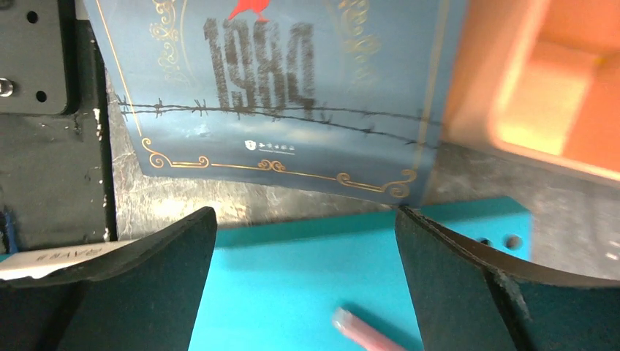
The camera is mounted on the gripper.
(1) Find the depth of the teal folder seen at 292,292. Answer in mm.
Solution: It's roughly 173 millimetres from the lens.
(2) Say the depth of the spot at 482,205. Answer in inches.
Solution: The spot at 482,205 sits about 6.7 inches away.
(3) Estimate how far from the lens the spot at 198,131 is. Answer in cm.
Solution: Close to 14.8 centimetres.
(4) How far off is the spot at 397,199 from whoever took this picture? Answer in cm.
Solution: About 15.3 centimetres from the camera.
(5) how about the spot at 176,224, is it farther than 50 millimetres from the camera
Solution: yes
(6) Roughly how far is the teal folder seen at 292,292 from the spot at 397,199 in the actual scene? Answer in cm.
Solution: It comes to 7.6 centimetres.
